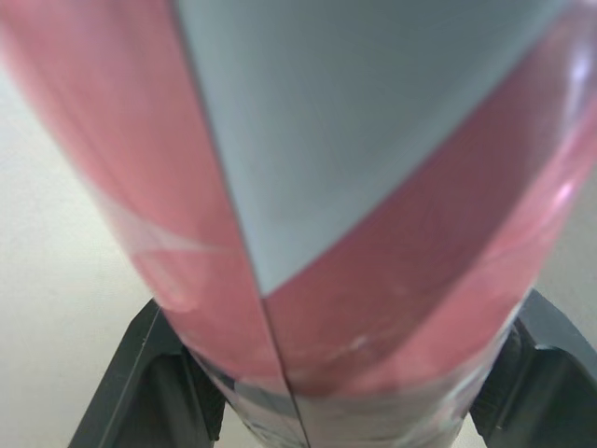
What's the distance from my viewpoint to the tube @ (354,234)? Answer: 5.8 centimetres
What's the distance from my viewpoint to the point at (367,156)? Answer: 6.1 centimetres
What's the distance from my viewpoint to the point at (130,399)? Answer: 5.7 centimetres
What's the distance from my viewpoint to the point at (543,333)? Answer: 6.0 centimetres
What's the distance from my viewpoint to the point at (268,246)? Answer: 6.1 centimetres
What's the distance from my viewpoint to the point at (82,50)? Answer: 7.5 centimetres
